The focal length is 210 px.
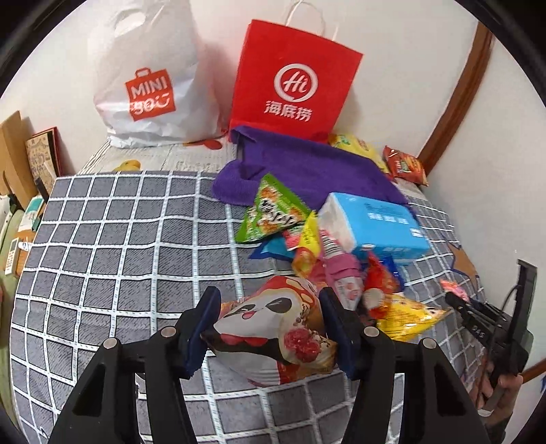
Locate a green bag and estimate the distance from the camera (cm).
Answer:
(273,212), 21.6 cm

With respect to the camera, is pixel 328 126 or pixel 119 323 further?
pixel 328 126

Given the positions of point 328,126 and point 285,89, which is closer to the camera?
point 285,89

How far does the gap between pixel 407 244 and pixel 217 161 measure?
32.6 centimetres

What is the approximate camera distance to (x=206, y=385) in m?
0.133

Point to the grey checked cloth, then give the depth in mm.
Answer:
(119, 256), 185 mm

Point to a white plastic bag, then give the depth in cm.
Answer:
[150, 85], 24.4 cm

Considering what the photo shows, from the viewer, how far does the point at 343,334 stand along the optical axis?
0.238 feet

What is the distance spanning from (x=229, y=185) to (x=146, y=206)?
0.365ft

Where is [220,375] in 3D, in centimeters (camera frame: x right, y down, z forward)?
(-3.9, 11.2, 14.1)

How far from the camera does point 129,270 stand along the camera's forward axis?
7.08 inches

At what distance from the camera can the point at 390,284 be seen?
17.8 cm

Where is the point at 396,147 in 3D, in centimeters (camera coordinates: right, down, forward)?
(43.7, -30.8, 57.3)

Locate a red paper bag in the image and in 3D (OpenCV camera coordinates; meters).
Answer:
[293, 85], at (0.049, -0.295, 0.330)

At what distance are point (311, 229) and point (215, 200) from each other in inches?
5.55

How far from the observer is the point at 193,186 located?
0.893ft

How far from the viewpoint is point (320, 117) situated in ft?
1.264

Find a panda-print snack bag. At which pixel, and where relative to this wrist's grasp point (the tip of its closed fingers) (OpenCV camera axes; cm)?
[273, 328], offset (0.2, -0.1, -5.7)

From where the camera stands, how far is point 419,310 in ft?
0.552

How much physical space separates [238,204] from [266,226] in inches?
2.59

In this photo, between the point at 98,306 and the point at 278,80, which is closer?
the point at 98,306

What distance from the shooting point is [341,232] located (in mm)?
234
